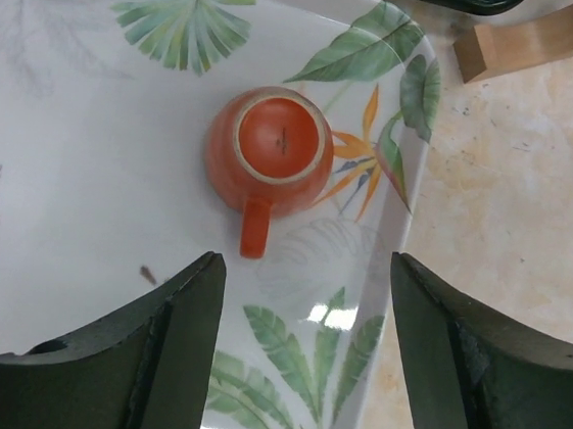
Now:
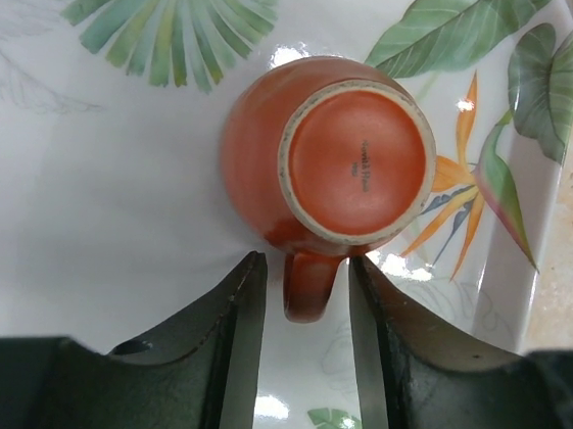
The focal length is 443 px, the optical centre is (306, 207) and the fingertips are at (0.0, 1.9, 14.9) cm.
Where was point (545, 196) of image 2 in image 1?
[418, 162]
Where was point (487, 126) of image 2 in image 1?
[385, 118]
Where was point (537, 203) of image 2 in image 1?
[413, 168]
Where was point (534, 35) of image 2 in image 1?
[415, 62]
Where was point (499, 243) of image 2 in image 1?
[390, 200]
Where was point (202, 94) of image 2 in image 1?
[196, 76]
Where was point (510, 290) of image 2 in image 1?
[393, 228]
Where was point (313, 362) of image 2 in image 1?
[250, 269]
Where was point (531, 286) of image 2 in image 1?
[407, 225]
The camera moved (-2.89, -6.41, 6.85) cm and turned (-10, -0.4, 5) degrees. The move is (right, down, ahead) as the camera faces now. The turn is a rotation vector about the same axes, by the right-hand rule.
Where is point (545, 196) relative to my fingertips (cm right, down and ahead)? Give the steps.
Match in image 1: (418, 162)
Lens distortion: small
Corrected for the turn = (418, 162) rotated by (10, 0.4, -5) degrees = (417, 71)
Disparity in x = 417 - 545 = -128 px
Pixels from centre = 417 - 306 = 111 px
Depth = (focal length · move right - pixels from centre · move ahead) / disparity = (443 · (-2.89) - 111 · 6.85) / (-128) = (-1280.27 - 760.35) / (-128) = -2040.62 / (-128) = 15.9 cm
Right of the camera = (x - centre x) · depth / focal length = (545 - 306) · 15.9 / 443 = 8.6 cm
Down from the camera = (y - centre y) · depth / focal length = (196 - 207) · 15.9 / 443 = -0.4 cm
Offset = (right, down, depth) - fingertips = (8.6, -0.4, 15.9) - (0.0, 1.9, 14.9) = (8.6, -2.3, 1.0) cm
Between the fingers? no
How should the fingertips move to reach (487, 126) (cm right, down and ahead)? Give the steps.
Match in image 1: (385, 118)
Lens distortion: small
Corrected for the turn = (385, 118) rotated by (10, 0.4, -5) degrees = (381, 26)
Disparity in x = 381 - 487 = -106 px
Pixels from centre = 381 - 306 = 75 px
Depth = (focal length · move right - pixels from centre · move ahead) / disparity = (443 · (-2.89) - 75 · 6.85) / (-106) = (-1280.27 - 513.75) / (-106) = -1794.02 / (-106) = 16.9 cm
Right of the camera = (x - centre x) · depth / focal length = (487 - 306) · 16.9 / 443 = 6.9 cm
Down from the camera = (y - centre y) · depth / focal length = (126 - 207) · 16.9 / 443 = -3.1 cm
Offset = (right, down, depth) - fingertips = (6.9, -3.1, 16.9) - (0.0, 1.9, 14.9) = (6.9, -5.0, 2.0) cm
Between the fingers? no
